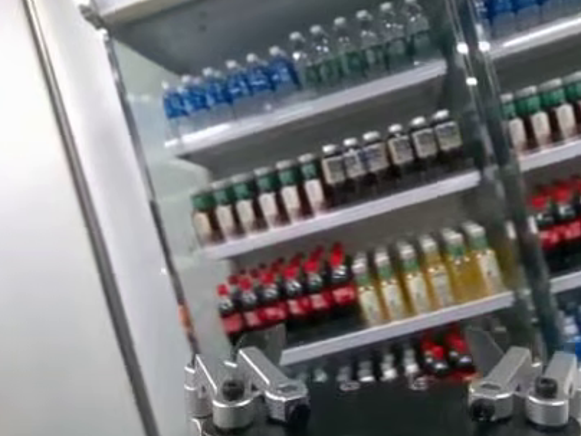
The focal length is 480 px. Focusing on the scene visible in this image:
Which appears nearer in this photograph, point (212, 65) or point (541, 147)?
point (541, 147)

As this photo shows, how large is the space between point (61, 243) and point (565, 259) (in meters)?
2.030

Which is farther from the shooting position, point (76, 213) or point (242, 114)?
point (76, 213)

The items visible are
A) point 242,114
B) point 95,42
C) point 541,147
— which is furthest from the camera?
point 95,42

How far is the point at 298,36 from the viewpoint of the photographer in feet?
4.656

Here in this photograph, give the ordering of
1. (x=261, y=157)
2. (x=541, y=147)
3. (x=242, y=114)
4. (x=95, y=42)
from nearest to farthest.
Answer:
(x=541, y=147)
(x=242, y=114)
(x=261, y=157)
(x=95, y=42)

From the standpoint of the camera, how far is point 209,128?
1486mm

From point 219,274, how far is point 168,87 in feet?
1.968

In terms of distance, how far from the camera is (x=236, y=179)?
4.829 ft

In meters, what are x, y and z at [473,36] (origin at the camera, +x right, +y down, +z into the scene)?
(0.496, -0.491, 1.237)

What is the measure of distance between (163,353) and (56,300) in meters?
0.537

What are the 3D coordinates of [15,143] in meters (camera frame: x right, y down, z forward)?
(-1.202, -0.328, 2.230)

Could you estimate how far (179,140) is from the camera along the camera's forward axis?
4.872 feet

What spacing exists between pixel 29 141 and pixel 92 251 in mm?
558

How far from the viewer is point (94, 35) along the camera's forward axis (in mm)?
2129

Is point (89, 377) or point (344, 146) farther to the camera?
point (89, 377)

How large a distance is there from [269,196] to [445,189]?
1.692 ft

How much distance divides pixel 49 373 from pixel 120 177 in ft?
3.135

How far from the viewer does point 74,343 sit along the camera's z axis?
223.9cm

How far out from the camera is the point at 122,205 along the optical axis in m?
2.156

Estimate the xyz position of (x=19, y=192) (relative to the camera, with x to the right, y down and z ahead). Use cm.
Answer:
(-119.1, -11.4, 224.1)

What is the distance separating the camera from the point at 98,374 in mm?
2228

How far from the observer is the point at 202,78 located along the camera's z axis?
1.476 meters
